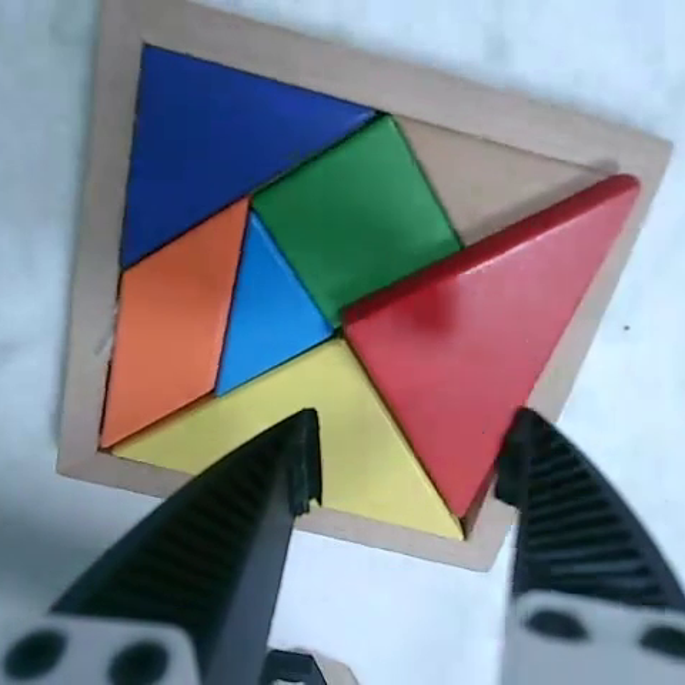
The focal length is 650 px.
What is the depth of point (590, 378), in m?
0.165
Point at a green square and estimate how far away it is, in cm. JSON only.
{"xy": [356, 220], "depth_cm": 14.8}
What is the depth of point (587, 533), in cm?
9.4
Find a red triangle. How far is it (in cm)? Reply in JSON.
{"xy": [454, 343], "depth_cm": 15.9}
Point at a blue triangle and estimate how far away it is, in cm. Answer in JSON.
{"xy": [277, 321], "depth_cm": 15.9}
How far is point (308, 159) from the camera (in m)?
0.143
